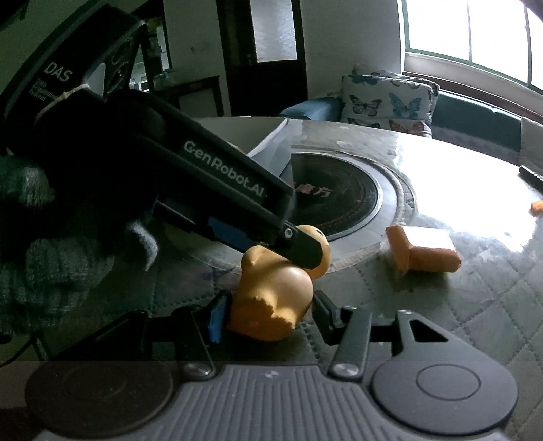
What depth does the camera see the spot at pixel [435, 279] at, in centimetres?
Approx. 18.1 centimetres.
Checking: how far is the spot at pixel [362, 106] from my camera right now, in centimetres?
Approx. 136.8 centimetres.
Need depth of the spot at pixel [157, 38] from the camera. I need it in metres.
Approx. 2.234 metres.
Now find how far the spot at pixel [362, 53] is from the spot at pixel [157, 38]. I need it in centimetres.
Approx. 254.8 centimetres.
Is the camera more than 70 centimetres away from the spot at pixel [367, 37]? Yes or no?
Yes.
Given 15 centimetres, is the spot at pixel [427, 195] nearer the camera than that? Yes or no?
No.
